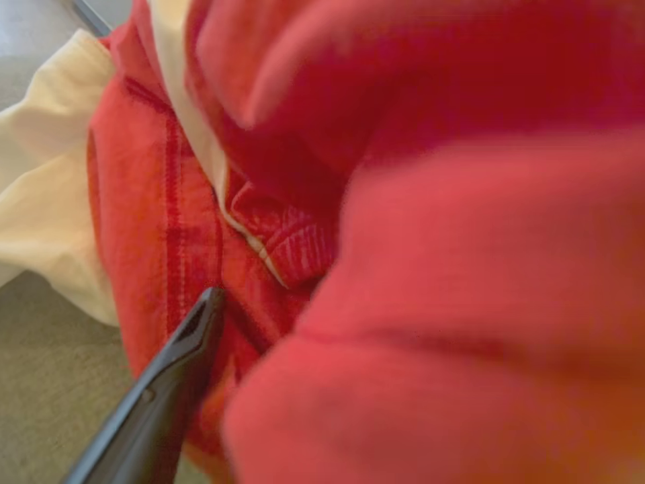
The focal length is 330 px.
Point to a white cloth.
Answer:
[13,202]

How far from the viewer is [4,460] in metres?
0.099

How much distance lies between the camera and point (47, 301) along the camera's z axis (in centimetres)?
13.1

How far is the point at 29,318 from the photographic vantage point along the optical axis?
126mm

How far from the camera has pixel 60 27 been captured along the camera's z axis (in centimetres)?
99.3

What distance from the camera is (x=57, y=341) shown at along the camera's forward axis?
124 millimetres

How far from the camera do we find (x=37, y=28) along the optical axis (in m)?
0.955

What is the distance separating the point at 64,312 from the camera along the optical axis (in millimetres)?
130

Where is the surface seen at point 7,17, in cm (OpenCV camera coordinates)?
(-104.2, -75.2, 95.3)

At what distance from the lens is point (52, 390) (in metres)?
0.114

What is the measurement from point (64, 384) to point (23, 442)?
22 millimetres

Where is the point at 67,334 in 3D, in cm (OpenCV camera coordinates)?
(-10.6, 3.9, 12.6)
